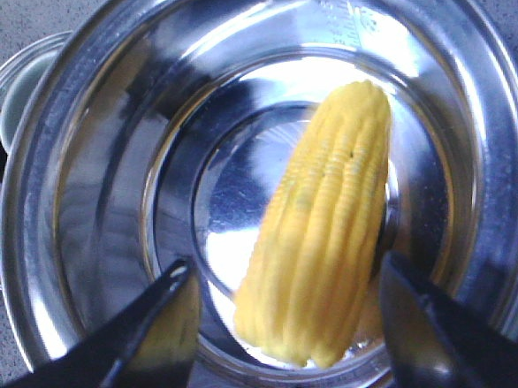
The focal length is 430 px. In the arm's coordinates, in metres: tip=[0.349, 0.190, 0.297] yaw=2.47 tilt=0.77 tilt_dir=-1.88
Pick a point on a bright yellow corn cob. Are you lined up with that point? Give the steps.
Bright yellow corn cob: pixel (301, 292)
Where the gripper would land if it went straight down: (343, 296)
Error right in the picture ≈ -0.015 m
Error up in the picture ≈ 0.002 m
Picture right, in the arm's axes = (cos(yaw), sin(yaw)) = (cos(2.47), sin(2.47)) = (-0.783, 0.622)
Picture up, in the arm's axes = (-sin(yaw), cos(yaw)) = (-0.622, -0.783)
Move = error right × picture right + error up × picture up = -0.015 × (-0.783, 0.622) + 0.002 × (-0.622, -0.783) = (0.011, -0.011) m
Target = tip + move = (0.349, 0.190) + (0.011, -0.011) = (0.360, 0.179) m
Length of the move = √(0.011² + (-0.011)²) = 0.016 m
Lined up (within 0.02 m)? 0.016 < 0.02, so yes
